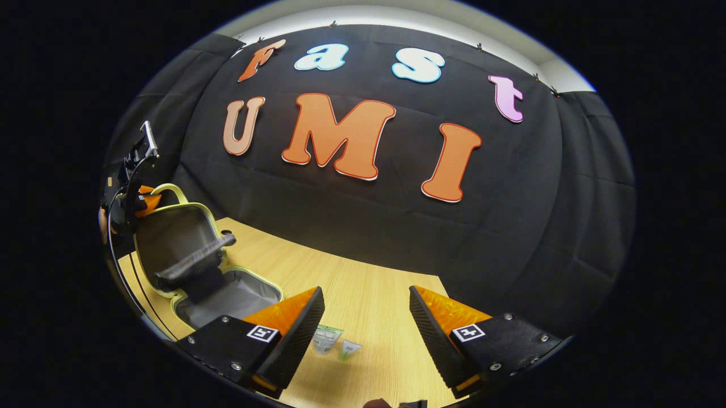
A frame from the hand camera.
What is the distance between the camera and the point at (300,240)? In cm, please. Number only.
70.8
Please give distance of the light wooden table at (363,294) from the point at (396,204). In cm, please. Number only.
35.1
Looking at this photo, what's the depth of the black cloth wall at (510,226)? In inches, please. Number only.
22.4
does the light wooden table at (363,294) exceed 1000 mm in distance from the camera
No.
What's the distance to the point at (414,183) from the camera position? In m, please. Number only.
0.573
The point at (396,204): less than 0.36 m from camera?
No.
